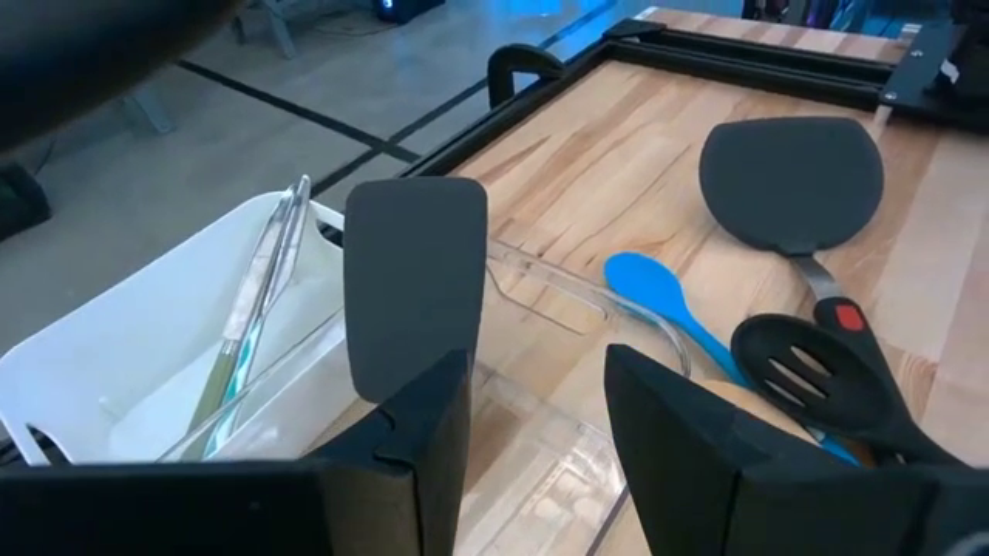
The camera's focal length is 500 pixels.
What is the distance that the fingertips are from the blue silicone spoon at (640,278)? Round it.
26 cm.

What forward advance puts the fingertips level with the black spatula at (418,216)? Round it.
16 cm.

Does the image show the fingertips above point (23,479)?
Yes.

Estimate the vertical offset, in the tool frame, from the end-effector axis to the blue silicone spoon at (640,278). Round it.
6 cm down.

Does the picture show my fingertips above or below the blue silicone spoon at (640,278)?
Below.

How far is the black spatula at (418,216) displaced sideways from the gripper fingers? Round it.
5 cm left.

